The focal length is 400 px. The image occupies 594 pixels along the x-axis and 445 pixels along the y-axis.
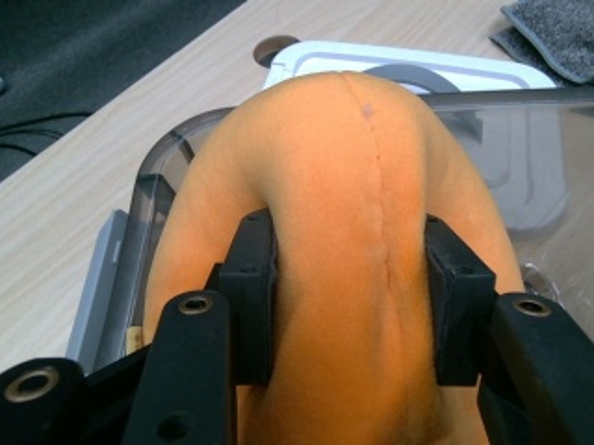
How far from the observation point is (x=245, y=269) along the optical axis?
78 millimetres

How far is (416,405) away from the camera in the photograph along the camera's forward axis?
0.084 meters

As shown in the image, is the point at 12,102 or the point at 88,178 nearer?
the point at 88,178

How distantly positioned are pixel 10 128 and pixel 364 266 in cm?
151.3

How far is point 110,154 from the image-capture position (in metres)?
0.338

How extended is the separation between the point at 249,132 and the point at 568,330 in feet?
0.254

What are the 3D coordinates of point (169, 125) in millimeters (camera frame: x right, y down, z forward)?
(-110, -85, 350)

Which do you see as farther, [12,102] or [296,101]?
[12,102]

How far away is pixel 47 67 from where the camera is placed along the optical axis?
4.555ft

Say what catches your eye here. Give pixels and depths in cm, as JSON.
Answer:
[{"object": "soft orange plush", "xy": [348, 214], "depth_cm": 8.3}]

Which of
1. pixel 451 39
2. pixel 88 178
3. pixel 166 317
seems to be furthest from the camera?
pixel 451 39

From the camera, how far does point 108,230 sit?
0.166 metres

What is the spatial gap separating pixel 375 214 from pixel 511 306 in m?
0.031

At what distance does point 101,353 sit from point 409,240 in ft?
0.268

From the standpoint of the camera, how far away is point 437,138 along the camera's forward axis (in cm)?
10.7

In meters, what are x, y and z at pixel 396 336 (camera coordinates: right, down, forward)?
(0.021, 0.024, 0.083)

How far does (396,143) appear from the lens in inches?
3.50

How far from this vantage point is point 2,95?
52.46 inches
